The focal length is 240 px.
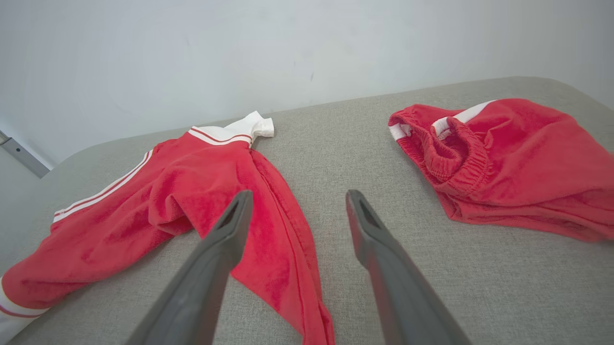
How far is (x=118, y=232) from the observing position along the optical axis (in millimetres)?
227

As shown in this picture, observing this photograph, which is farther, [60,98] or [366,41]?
[60,98]

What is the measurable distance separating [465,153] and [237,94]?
534mm

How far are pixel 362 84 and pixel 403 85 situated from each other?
93 mm

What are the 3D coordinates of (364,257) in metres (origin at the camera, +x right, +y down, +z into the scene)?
(0.020, 0.030, 0.083)

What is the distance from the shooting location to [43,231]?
31.3 centimetres

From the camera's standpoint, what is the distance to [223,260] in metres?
0.074

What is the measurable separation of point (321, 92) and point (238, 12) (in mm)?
240

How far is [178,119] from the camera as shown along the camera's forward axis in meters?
0.667

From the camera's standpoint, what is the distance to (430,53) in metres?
0.485

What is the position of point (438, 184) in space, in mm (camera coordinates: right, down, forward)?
(109, 12, 193)

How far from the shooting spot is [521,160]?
0.178 metres

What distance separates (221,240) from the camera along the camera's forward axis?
0.077 metres

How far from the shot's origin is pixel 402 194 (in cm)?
22.6

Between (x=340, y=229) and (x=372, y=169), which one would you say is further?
(x=372, y=169)

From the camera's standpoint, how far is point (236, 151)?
299 mm

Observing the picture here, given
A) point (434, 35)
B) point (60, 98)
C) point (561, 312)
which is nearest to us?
point (561, 312)

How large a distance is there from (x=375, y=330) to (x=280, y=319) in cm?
7.0

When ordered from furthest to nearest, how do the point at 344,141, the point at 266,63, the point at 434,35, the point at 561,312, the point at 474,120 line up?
the point at 266,63
the point at 434,35
the point at 344,141
the point at 474,120
the point at 561,312

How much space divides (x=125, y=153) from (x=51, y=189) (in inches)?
5.78

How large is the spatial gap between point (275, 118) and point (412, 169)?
0.250 m

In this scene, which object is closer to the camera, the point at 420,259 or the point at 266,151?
the point at 420,259

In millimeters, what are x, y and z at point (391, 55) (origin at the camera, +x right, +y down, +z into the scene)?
(181, -245, 498)
